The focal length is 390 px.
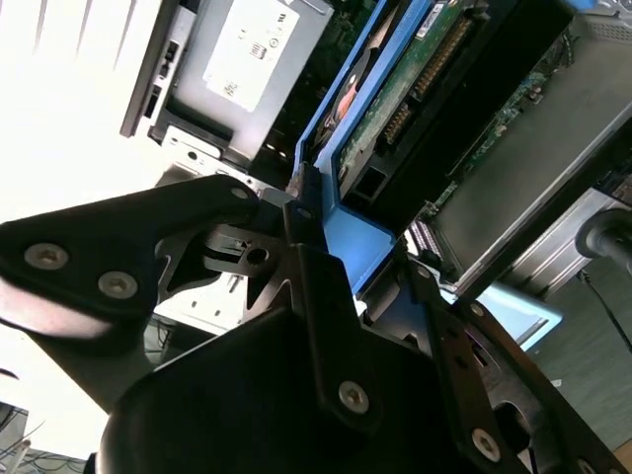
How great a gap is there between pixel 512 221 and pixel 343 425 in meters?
0.349

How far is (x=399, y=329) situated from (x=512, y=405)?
3.3 centimetres

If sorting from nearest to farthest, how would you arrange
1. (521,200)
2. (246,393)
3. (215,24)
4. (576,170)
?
1. (246,393)
2. (215,24)
3. (576,170)
4. (521,200)

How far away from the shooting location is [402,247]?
13.4cm

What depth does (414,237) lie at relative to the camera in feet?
1.483

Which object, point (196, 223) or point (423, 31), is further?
point (423, 31)

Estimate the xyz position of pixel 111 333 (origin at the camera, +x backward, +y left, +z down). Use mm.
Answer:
(-65, 34, 17)

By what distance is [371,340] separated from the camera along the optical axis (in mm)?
87

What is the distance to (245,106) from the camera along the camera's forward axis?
0.302 m

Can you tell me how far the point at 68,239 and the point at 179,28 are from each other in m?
0.244

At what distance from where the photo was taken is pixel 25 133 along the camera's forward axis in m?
0.463

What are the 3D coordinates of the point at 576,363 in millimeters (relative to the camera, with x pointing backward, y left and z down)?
(-1994, -1348, 668)

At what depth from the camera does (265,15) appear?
0.885ft

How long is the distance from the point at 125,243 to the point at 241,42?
0.806ft

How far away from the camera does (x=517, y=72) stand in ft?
0.345

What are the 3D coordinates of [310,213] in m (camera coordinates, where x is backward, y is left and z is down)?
(-0.119, 0.001, -0.006)

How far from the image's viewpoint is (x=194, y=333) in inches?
52.63

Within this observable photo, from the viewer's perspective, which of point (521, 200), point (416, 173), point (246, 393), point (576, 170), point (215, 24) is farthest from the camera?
point (521, 200)

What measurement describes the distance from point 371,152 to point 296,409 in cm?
8.4

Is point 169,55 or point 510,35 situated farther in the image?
point 169,55

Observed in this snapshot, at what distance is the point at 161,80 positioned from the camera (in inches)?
11.05

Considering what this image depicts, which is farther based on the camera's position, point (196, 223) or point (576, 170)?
point (576, 170)

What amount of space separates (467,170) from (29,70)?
0.519 metres
